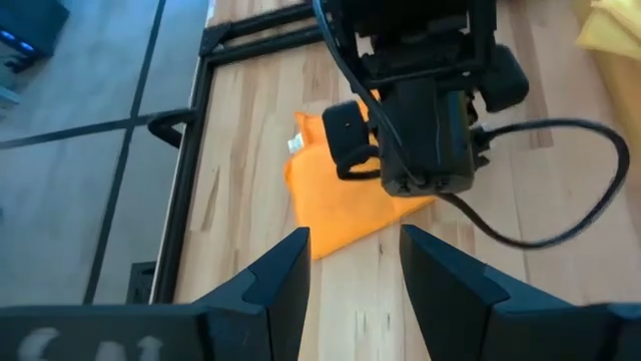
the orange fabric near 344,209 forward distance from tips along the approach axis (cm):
27
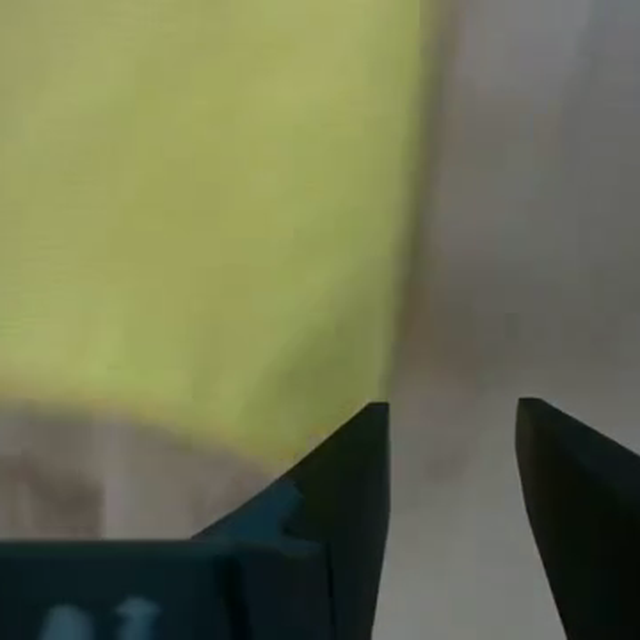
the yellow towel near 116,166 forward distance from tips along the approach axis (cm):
3
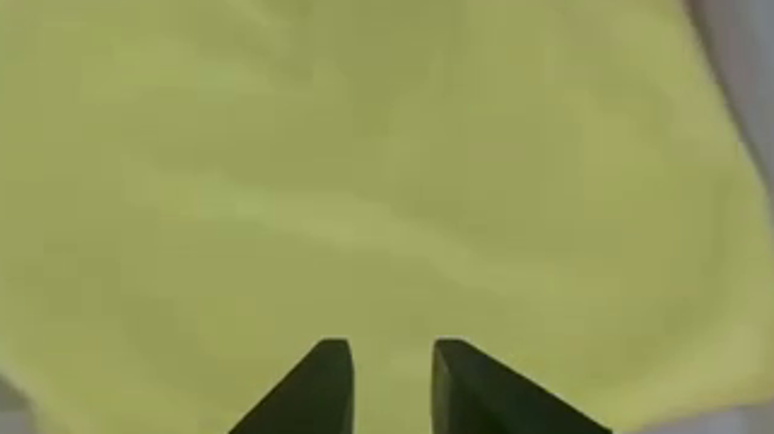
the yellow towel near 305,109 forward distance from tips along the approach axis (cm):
25
